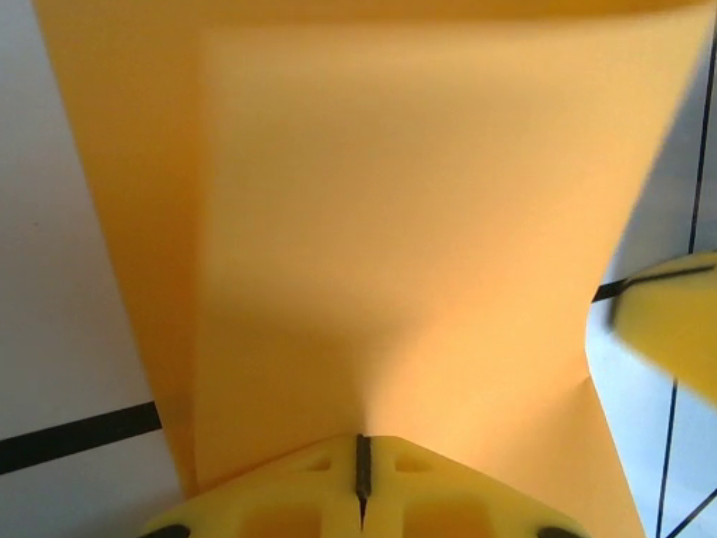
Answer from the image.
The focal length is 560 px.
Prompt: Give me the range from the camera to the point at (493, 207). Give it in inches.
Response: 3.8 in

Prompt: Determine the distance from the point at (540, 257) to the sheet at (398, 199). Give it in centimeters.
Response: 4.3 cm

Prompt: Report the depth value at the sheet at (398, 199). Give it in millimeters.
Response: 85 mm

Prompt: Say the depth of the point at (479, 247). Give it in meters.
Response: 0.099 m

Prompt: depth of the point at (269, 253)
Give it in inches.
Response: 3.0 in

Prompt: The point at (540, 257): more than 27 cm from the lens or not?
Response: no

